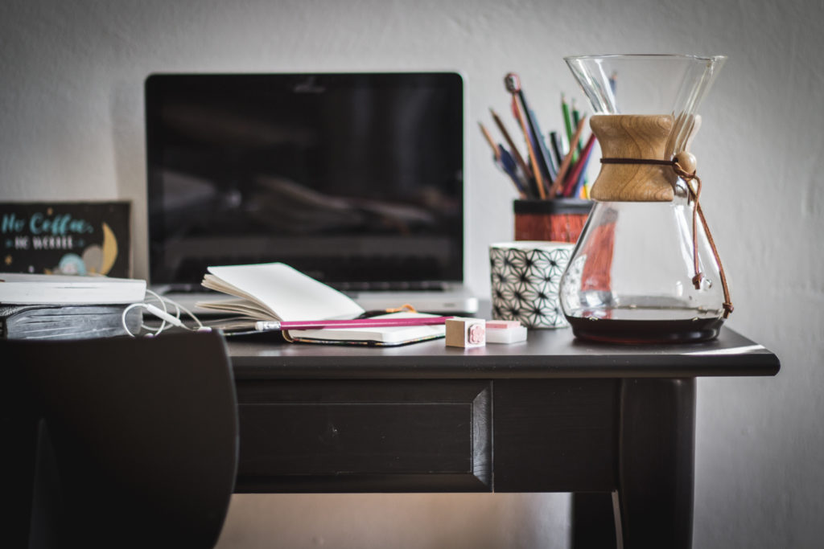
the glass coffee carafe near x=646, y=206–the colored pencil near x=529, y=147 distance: 7.4 inches
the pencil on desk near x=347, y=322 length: 6.0 inches
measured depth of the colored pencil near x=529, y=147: 43.3 inches
